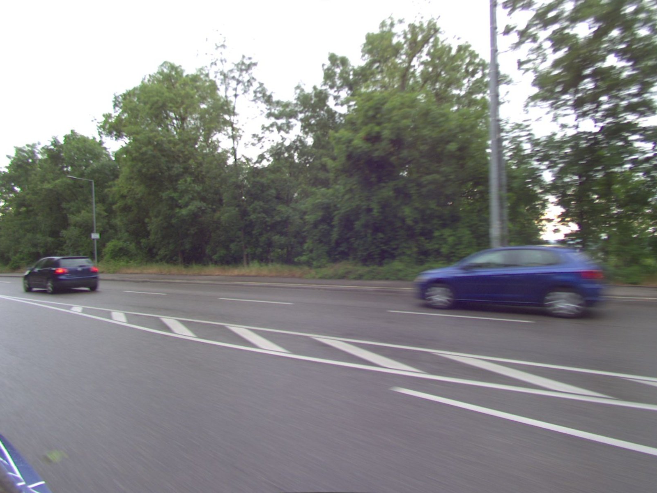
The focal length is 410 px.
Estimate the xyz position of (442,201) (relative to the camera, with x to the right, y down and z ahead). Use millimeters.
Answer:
(4587, -1770, 16406)

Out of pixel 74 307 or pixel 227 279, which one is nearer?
pixel 74 307

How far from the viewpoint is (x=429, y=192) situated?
16.4 m

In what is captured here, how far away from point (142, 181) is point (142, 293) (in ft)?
44.7

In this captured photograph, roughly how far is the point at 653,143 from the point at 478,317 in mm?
10110

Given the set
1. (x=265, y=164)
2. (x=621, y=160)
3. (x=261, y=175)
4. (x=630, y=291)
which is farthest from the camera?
(x=265, y=164)

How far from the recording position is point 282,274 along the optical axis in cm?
2003

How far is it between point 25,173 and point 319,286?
154 ft

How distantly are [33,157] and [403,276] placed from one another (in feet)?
160

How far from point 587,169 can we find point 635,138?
2.56 metres

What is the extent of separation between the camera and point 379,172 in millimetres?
17477

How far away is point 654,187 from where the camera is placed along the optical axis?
1294 centimetres

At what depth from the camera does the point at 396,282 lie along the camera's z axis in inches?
620

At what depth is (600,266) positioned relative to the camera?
25.5ft

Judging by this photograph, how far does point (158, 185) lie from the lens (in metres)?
29.4

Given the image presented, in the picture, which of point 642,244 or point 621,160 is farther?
point 642,244

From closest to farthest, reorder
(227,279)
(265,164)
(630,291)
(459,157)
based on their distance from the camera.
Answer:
(630,291) < (459,157) < (227,279) < (265,164)

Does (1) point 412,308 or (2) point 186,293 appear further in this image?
(2) point 186,293

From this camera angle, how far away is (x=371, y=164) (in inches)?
681

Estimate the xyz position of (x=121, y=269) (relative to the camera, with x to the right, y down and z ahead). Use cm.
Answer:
(-1545, 169, 3052)

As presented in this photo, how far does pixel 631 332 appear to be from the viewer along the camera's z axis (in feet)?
24.2

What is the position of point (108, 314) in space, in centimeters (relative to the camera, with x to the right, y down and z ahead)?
(-546, 165, 1018)

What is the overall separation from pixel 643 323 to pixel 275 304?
8185mm
